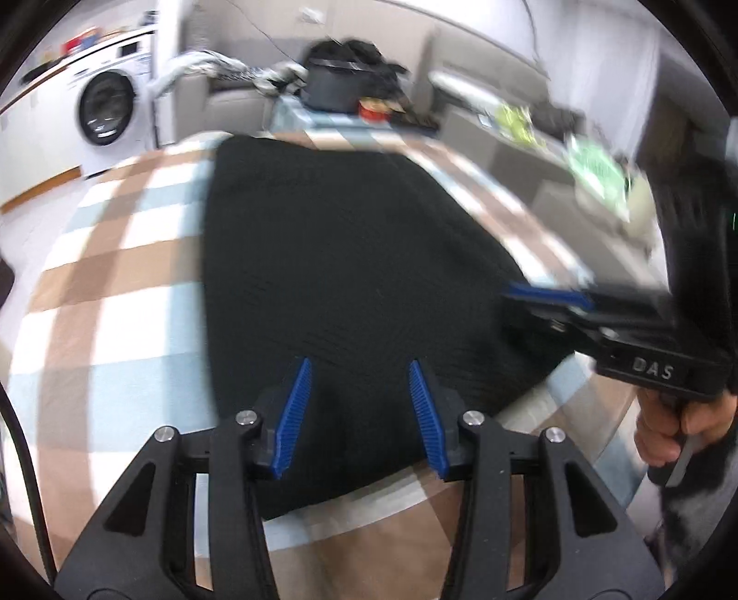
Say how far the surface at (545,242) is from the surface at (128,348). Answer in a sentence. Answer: I get 49.5cm.
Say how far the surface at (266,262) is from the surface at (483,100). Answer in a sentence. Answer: I get 251.9cm.
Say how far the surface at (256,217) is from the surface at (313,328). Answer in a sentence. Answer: I get 12.0cm.
